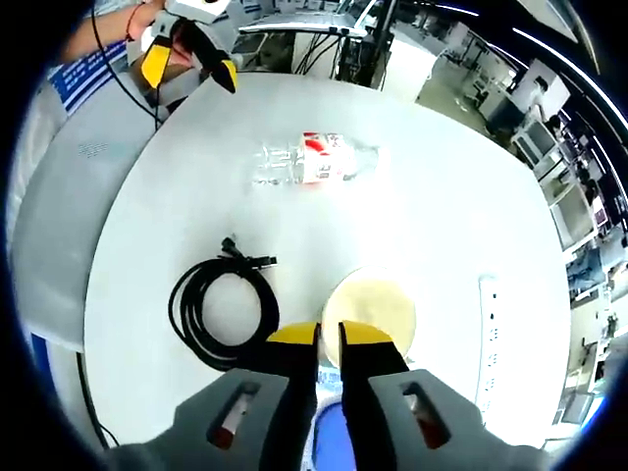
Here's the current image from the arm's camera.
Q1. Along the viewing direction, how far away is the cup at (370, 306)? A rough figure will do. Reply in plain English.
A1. I'd estimate 13 cm.

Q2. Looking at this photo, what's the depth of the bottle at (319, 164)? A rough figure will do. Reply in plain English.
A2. Roughly 22 cm.

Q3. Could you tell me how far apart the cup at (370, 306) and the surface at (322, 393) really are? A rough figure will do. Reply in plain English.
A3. approx 11 cm

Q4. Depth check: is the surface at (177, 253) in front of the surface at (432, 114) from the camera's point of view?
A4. Yes.

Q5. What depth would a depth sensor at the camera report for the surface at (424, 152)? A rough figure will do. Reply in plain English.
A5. Roughly 34 cm.

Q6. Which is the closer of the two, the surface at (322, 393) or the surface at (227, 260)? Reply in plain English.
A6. The surface at (322, 393).

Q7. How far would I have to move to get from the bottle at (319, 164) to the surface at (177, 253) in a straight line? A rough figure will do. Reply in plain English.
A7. Just about 19 cm.

